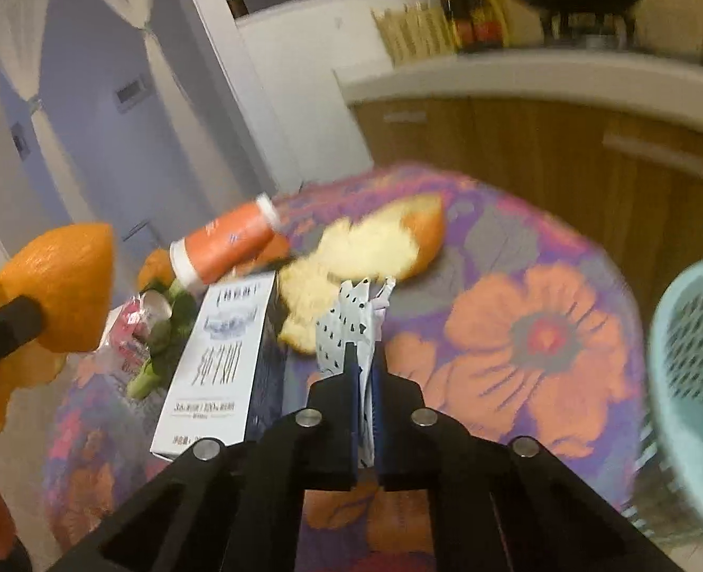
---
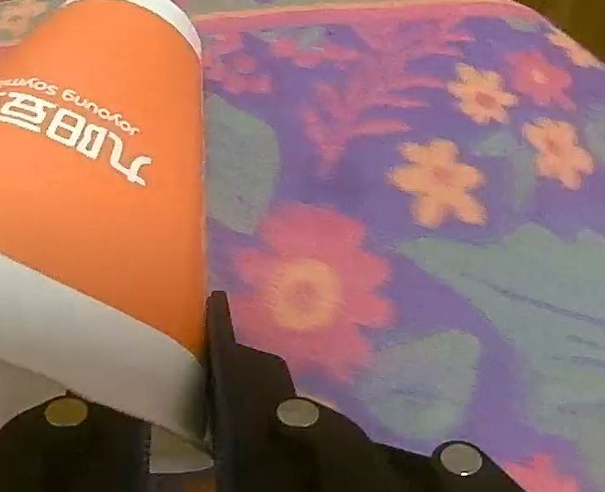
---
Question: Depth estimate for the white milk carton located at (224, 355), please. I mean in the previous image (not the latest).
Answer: 0.170 m

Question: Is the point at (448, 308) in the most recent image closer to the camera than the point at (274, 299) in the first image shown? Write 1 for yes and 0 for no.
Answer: 1

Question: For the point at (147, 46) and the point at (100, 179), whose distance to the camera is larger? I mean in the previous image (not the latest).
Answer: the point at (100, 179)

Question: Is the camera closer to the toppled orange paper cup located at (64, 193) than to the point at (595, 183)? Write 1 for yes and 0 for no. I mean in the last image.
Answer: 1

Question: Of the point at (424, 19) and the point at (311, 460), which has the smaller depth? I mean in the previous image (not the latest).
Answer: the point at (311, 460)

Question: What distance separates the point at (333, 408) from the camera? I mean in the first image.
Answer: 0.087 m

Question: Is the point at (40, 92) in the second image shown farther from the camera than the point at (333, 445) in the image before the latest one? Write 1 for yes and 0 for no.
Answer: 1

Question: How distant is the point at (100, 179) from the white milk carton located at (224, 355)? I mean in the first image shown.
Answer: 2.215 m

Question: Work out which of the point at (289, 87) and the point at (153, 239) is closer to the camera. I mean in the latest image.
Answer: the point at (153, 239)

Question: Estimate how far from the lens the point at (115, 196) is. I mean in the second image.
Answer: 0.091 m

